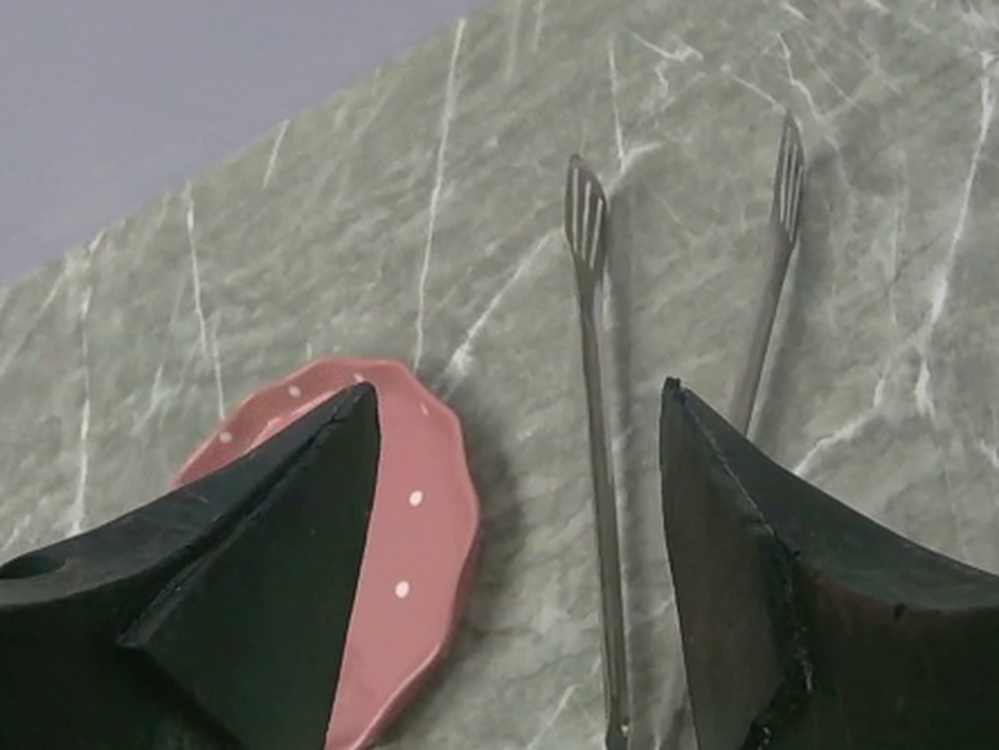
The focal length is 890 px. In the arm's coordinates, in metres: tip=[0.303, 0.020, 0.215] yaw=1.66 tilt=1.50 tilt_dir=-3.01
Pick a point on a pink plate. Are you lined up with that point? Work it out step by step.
Pink plate: pixel (421, 550)
Going straight down, the gripper lands at: (822, 668)
Offset right in the picture ≈ -0.160 m
Offset up in the picture ≈ 0.062 m
Picture right, in the arm's axes = (cos(yaw), sin(yaw)) = (cos(1.66), sin(1.66)) = (-0.089, 0.996)
Picture up, in the arm's axes = (-sin(yaw), cos(yaw)) = (-0.996, -0.089)
Move = offset right × picture right + offset up × picture up = -0.160 × (-0.089, 0.996) + 0.062 × (-0.996, -0.089) = (-0.048, -0.165) m
New position = tip + move = (0.303, 0.020) + (-0.048, -0.165) = (0.255, -0.145) m
Distance to move = √((-0.048)² + (-0.165)²) = 0.172 m
Lined up (within 0.02 m)? 0.172 ≥ 0.02, so no
